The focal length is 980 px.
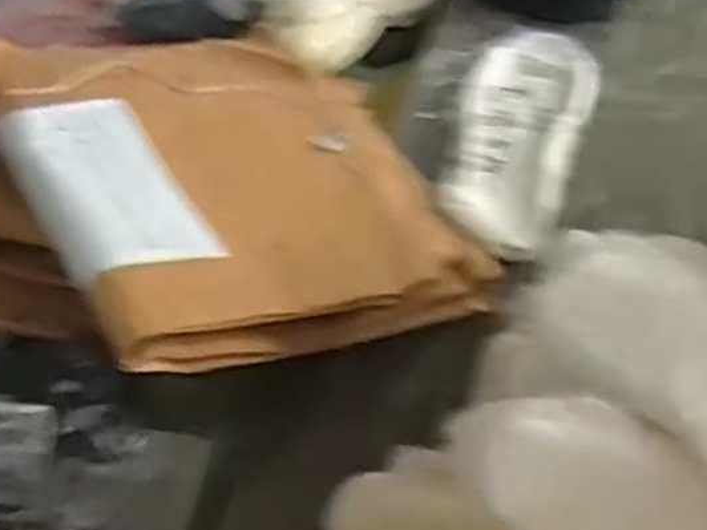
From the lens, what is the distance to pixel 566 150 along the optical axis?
2.616 feet

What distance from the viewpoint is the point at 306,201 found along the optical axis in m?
0.705

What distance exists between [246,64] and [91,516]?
408mm

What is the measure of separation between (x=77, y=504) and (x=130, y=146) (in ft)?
0.829

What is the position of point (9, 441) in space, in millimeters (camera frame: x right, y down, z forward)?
(-204, 105, 576)

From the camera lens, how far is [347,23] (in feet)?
3.105

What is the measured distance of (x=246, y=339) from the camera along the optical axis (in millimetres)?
602

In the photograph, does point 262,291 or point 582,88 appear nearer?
point 262,291

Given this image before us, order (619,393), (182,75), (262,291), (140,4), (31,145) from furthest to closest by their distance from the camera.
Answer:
1. (140,4)
2. (182,75)
3. (31,145)
4. (262,291)
5. (619,393)

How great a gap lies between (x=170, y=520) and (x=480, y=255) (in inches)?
10.90

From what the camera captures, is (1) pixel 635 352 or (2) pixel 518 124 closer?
(1) pixel 635 352

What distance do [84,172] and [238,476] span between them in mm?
234

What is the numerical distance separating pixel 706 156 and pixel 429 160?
220 mm

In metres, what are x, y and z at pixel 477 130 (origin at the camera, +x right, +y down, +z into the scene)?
(0.105, -0.113, 0.825)

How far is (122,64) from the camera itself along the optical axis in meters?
0.830

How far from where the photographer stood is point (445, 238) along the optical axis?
27.71 inches

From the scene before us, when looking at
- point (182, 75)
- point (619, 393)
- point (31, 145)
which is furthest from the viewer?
point (182, 75)

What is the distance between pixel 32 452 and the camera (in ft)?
1.865

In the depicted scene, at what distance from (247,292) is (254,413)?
8.5 cm

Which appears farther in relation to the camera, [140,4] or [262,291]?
[140,4]

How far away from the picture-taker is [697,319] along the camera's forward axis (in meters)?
0.457

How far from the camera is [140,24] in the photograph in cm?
100.9

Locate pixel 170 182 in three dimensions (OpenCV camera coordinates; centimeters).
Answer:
(-12.8, -5.8, 67.8)
